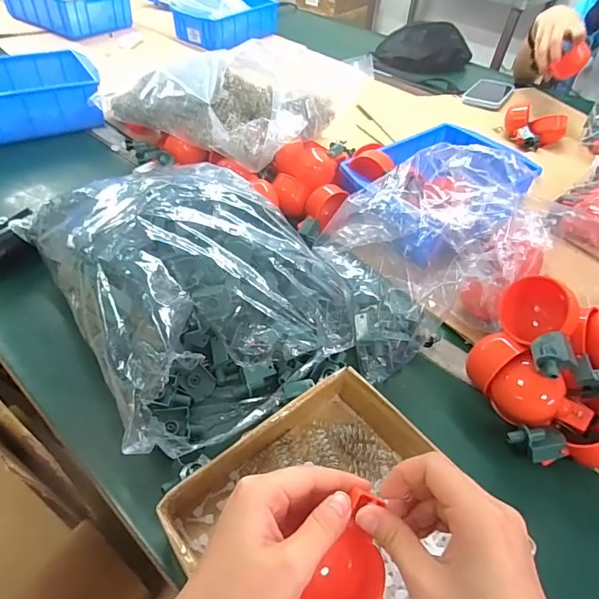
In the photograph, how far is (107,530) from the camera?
40.6 centimetres

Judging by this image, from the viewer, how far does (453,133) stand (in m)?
0.701

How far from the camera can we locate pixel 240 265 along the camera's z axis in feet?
1.367

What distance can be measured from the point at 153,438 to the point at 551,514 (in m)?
0.329

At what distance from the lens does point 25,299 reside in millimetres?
493

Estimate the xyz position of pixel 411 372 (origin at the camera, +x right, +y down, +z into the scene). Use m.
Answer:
(0.116, 0.075, 0.453)

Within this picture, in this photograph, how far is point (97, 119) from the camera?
2.502 feet

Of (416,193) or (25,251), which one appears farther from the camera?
(25,251)

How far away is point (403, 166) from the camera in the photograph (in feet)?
1.461

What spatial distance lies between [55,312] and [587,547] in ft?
1.773

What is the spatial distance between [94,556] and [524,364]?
16.93 inches

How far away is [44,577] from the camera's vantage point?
1.260ft

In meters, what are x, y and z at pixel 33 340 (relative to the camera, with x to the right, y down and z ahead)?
(-0.273, 0.042, 0.452)

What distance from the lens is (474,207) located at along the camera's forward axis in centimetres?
44.9

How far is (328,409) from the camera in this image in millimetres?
405

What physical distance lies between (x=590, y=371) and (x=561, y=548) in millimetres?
146

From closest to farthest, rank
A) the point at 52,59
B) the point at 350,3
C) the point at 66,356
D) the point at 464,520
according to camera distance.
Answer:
the point at 464,520 → the point at 66,356 → the point at 52,59 → the point at 350,3

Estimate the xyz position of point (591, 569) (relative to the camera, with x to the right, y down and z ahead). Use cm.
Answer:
(22.2, 20.6, 33.5)

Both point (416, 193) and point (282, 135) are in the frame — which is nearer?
point (416, 193)

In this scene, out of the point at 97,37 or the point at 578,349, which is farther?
the point at 97,37

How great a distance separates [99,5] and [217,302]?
3.580 feet

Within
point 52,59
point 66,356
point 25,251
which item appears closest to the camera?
point 66,356

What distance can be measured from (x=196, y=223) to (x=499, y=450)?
355 mm
